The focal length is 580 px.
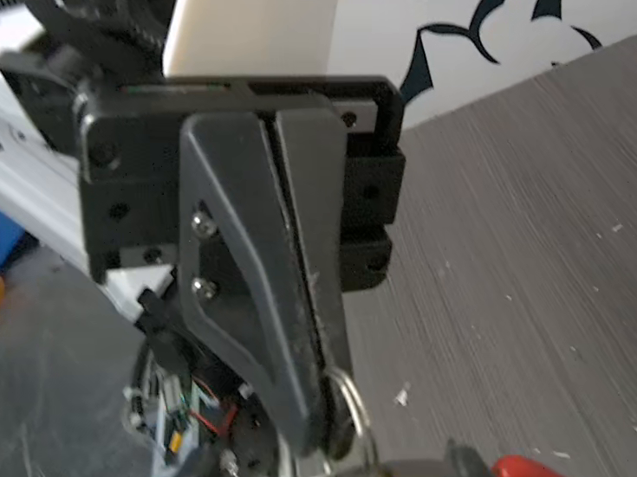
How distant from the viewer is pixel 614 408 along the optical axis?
1.476 feet

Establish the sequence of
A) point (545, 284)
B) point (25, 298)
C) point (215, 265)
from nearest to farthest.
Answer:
point (215, 265) → point (545, 284) → point (25, 298)

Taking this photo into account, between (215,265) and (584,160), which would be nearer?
(215,265)

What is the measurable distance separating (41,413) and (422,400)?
39.7 cm

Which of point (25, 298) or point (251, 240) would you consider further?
point (25, 298)

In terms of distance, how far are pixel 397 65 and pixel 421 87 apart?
0.050 m

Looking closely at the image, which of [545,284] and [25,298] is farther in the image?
[25,298]

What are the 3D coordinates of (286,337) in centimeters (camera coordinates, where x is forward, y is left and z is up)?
(12.9, 0.7, -1.9)

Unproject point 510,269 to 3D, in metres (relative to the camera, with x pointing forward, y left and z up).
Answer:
(0.552, -0.179, -0.024)

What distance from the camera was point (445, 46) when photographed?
2.432ft

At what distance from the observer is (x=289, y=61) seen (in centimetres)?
17.4

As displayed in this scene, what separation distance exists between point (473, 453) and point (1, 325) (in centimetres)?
78.3

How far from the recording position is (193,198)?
0.156 meters

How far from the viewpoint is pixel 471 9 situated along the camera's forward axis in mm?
711

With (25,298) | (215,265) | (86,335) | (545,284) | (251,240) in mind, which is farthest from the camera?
(25,298)

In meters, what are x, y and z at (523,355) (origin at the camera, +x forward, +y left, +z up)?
(0.499, -0.170, -0.087)

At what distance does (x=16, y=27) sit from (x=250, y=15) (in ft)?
0.876

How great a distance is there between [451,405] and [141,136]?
0.404m

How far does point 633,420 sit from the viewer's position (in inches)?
17.36

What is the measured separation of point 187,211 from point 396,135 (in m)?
0.074

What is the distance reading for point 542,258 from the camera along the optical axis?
1.794 feet

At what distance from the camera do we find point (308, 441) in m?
0.123

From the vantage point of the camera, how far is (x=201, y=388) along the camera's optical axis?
543mm
